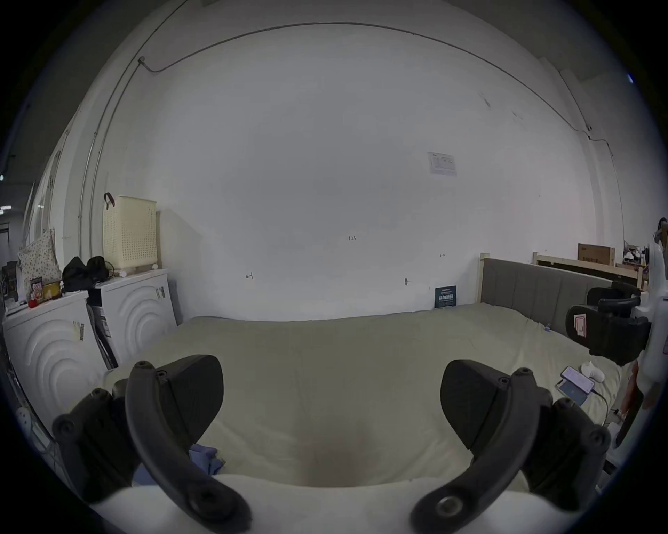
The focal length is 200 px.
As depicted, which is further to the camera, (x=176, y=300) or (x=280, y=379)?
(x=176, y=300)

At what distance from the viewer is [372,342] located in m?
0.808

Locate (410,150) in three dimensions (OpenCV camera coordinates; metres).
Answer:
(0.495, -0.765, 1.076)

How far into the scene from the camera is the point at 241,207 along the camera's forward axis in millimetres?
1090

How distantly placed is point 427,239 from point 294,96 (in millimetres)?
1331

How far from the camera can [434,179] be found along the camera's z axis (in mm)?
1104

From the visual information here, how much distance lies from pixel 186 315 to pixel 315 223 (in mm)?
1146

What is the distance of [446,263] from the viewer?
3.850 ft

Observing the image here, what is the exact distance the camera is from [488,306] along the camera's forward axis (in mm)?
988

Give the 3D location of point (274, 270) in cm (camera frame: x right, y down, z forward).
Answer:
(-35.5, 1.4, 114.0)

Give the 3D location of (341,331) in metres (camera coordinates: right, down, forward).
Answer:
(0.035, 0.314, 0.936)

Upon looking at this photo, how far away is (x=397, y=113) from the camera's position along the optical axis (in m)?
1.037

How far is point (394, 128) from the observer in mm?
1053

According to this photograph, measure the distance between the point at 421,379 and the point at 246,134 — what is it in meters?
1.585

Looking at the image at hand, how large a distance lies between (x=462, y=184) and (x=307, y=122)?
1.125 m

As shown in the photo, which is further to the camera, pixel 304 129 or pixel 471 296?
pixel 471 296

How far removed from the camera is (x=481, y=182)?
111.0 centimetres

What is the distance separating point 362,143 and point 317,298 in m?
1.002

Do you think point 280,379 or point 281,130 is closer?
point 280,379

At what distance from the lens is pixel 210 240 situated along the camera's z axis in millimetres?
1106

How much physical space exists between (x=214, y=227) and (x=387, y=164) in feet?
3.799
